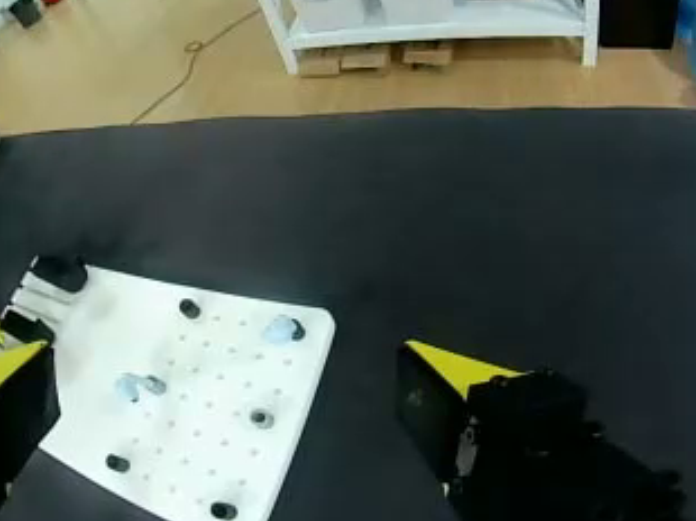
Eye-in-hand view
1. In this photo, does the surface at 162,108 lie less than 70 cm from the point the shot was taken from?
Nope
2. Is the surface at 450,459 more remote from the camera than the surface at 270,362?
Nope
3. distance camera the surface at 607,304
Roughly is fine.
27 cm
4. What's the distance to the surface at 405,483 from the camera position? Roughly is fine.
24 cm
5. What depth would a depth sensor at the camera report for the surface at 349,57? Roughly is fine.
164 cm
6. Does the surface at 25,183 lie beyond 40 cm of the camera?
Yep
7. Quick check: how far is the surface at 349,57 from the surface at 450,459? Roughly is fine.
174 cm
